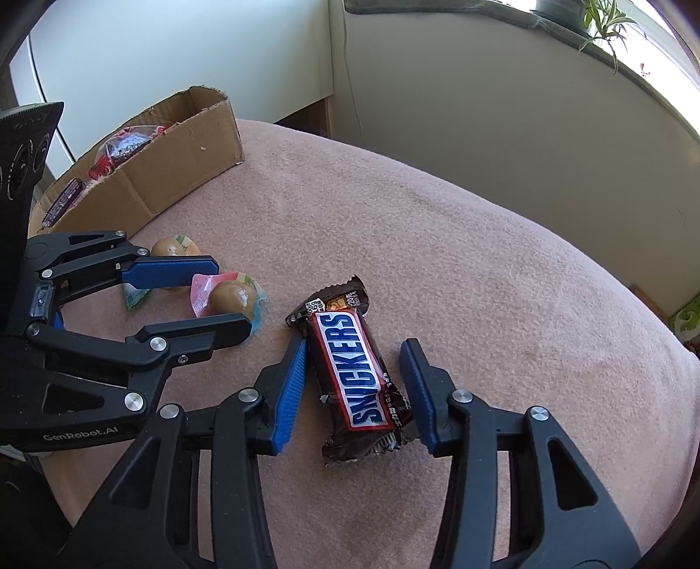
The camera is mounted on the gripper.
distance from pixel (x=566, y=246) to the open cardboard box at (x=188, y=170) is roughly 11.9 inches
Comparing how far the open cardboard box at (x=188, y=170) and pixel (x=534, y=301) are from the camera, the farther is the open cardboard box at (x=188, y=170).
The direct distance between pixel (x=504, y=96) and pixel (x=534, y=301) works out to 18.8 inches.
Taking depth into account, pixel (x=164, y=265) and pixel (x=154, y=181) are 3.7 inches apart.
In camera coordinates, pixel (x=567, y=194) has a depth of 16.6 inches.
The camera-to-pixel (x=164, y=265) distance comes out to 4.8 inches.
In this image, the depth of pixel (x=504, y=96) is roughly 14.7 inches.
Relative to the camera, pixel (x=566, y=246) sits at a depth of 6.0 inches.
